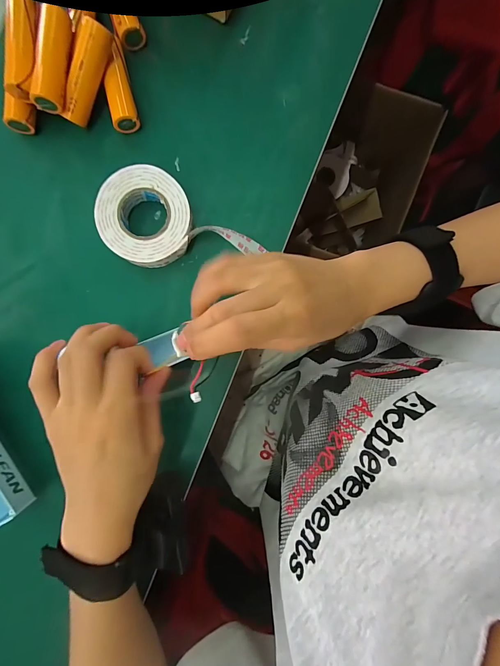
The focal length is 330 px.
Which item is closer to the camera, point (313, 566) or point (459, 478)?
point (459, 478)

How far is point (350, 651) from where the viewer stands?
0.17 meters

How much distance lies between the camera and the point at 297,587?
205mm

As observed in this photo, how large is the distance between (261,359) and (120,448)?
11.46 inches

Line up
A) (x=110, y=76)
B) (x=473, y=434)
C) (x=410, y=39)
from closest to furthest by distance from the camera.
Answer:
(x=473, y=434) < (x=110, y=76) < (x=410, y=39)

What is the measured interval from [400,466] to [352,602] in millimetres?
79

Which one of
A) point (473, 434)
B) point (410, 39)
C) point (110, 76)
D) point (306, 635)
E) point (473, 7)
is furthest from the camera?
point (410, 39)

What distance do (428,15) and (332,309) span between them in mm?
691

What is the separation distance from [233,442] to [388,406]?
0.946 ft

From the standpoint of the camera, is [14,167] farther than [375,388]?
Yes

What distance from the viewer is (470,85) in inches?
38.66

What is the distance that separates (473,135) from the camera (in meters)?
0.72

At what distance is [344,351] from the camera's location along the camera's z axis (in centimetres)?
34.8

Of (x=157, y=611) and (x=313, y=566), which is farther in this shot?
(x=157, y=611)

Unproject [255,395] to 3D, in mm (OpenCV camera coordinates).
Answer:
(9, 93, 478)

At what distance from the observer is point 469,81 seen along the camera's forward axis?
3.204 feet

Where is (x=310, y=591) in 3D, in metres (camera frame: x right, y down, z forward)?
(0.037, 0.156, 0.196)

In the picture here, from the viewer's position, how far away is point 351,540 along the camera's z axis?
0.19 m

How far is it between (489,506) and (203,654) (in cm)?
27.5

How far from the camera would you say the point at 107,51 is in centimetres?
25.7

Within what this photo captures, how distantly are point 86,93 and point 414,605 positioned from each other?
1.329 ft

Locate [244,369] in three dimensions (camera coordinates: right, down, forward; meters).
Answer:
(-0.007, 0.052, 0.469)

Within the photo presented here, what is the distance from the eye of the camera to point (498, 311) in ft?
0.86
